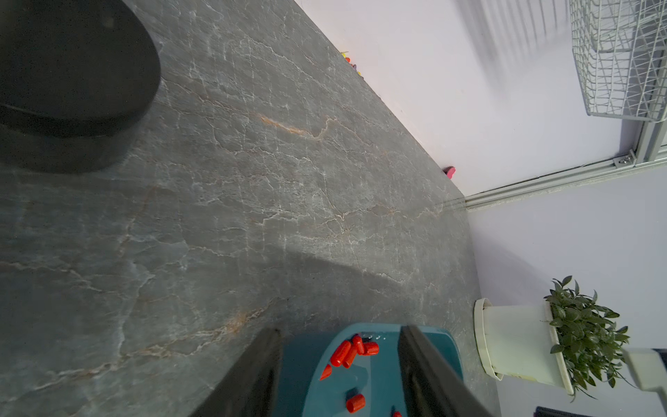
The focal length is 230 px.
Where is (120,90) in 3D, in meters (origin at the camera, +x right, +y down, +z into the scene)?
(-0.091, -0.046, 0.099)

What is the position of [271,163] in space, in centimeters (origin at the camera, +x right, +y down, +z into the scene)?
(-6.0, -3.7, 21.8)

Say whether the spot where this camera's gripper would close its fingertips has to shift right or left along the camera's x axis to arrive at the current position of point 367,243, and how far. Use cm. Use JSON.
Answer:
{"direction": "right", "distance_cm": 4.1}

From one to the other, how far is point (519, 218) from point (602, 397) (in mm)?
397

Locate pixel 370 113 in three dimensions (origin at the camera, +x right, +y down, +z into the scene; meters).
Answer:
(0.058, -0.143, 0.388)

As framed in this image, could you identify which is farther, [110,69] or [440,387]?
[110,69]

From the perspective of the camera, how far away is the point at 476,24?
0.36 m

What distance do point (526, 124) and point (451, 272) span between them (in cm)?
35.0

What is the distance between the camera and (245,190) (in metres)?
0.19

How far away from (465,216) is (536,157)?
221 mm

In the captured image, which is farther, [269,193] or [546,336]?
[546,336]

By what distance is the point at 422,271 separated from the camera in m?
0.40

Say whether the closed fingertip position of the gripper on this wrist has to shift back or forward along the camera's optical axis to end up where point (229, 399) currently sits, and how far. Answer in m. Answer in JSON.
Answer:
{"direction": "back", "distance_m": 0.035}

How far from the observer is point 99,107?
0.305 feet

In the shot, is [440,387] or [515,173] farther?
[515,173]

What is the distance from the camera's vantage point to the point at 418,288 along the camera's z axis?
0.37 meters

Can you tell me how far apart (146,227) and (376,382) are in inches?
9.71

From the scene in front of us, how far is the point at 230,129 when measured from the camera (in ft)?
0.64

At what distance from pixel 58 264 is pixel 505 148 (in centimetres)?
75.2

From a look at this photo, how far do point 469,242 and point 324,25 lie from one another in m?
0.62

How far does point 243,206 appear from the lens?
0.19 metres

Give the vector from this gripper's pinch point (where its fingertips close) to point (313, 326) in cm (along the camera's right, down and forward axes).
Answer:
(-2.0, 5.1, 11.4)

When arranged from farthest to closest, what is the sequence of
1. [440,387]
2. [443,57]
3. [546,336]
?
1. [546,336]
2. [443,57]
3. [440,387]

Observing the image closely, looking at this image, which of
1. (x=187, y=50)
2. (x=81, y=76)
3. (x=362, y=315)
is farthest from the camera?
(x=362, y=315)

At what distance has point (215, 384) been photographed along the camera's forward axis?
0.483 ft

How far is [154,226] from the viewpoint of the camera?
0.14 meters

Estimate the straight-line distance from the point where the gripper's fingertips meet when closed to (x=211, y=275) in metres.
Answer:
0.11
